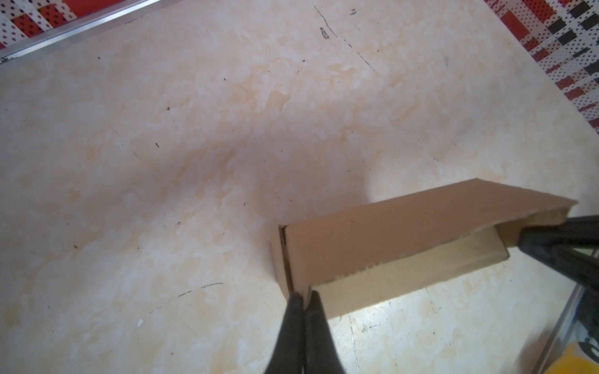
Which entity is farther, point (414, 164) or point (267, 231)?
point (414, 164)

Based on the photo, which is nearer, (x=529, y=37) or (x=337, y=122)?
(x=337, y=122)

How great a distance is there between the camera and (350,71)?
0.341m

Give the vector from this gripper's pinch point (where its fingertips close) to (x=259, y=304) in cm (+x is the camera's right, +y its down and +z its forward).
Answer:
(-5.1, 7.9, 15.1)

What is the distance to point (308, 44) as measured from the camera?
33.6cm

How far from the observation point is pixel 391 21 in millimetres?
383

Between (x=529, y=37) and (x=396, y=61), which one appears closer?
(x=396, y=61)

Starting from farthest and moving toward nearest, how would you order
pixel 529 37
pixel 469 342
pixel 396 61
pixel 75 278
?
pixel 529 37, pixel 396 61, pixel 469 342, pixel 75 278

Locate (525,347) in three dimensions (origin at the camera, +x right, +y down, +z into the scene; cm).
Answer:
(31.5, 21.7, 29.9)

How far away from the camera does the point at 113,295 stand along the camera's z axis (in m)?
0.221

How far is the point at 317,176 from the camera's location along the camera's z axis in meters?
0.292

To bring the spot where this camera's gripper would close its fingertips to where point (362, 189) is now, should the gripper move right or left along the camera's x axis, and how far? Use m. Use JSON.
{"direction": "right", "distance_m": 0.085}

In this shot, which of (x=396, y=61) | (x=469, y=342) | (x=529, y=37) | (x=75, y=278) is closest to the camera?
(x=75, y=278)

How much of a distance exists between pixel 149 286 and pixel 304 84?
0.311m

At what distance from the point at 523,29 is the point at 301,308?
0.734 meters

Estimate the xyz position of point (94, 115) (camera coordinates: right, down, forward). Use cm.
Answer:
(-25.2, -7.8, 25.4)

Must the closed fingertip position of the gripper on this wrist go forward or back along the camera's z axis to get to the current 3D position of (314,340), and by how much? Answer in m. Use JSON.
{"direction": "back", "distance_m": 0.028}

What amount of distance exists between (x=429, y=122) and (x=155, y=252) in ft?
1.397

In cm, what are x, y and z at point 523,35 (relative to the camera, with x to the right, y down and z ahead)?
(50.0, -31.8, 47.9)

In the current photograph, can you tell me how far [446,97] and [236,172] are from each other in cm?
37.2

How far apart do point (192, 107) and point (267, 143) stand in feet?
0.352

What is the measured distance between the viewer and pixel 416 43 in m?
0.383

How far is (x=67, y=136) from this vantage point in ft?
0.798

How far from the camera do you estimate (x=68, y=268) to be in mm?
218

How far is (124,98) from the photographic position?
0.868ft

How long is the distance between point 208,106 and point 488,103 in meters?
0.480

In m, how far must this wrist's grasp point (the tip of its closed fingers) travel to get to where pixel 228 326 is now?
0.190
